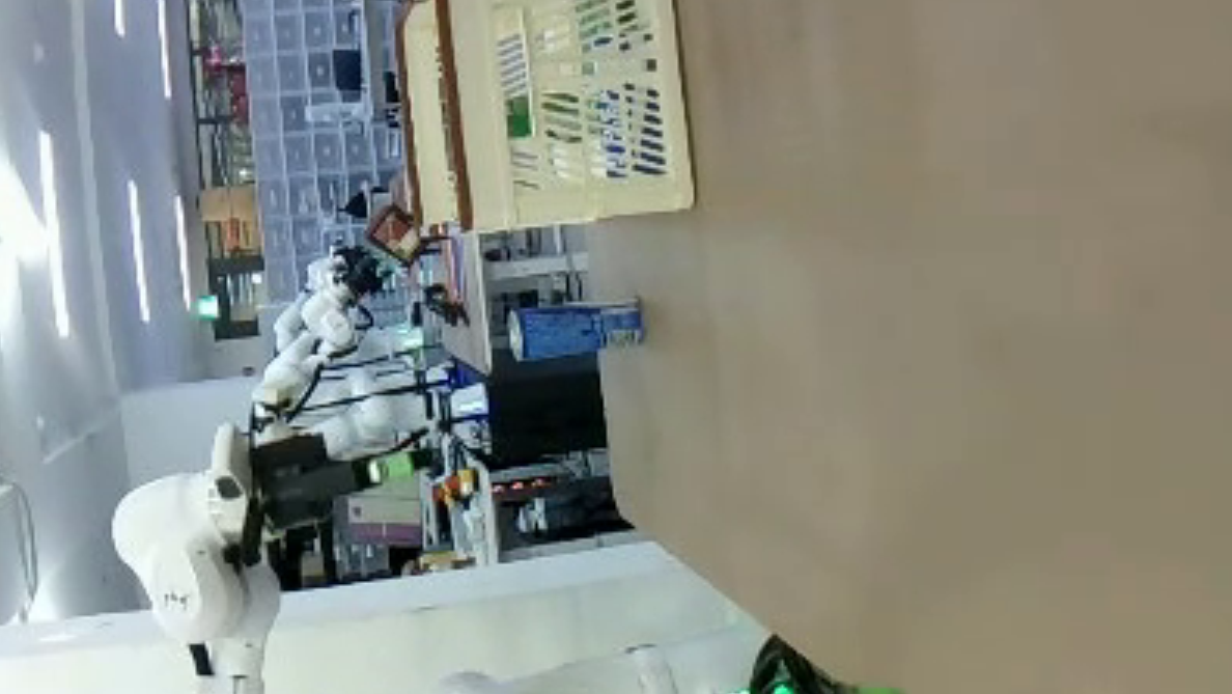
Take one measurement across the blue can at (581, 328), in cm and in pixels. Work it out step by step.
Physical size ≈ 12.4 cm
Endpoints: (512, 335), (642, 322)
Size in the image = √((642 - 512)² + (335 - 322)²) = 131 px
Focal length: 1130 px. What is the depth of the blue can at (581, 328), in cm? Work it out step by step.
Depth = focal length × physical size / size in the image = 1130 × 12.4 / 131 = 107.0 cm
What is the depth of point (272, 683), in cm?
186.6
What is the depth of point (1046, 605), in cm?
49.0
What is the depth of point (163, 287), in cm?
578.4
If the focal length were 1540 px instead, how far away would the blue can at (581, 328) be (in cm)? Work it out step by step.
Depth = focal length × physical size / size in the image = 1540 × 12.4 / 131 = 145.8 cm
